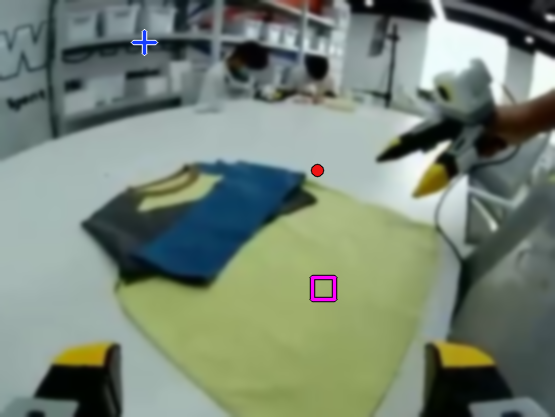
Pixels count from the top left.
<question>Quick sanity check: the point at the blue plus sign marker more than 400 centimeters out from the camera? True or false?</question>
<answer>false</answer>
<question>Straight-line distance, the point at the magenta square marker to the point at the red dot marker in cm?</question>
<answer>32.2</answer>
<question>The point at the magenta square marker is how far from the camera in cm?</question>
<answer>26.3</answer>
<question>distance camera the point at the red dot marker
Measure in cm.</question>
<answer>54.4</answer>
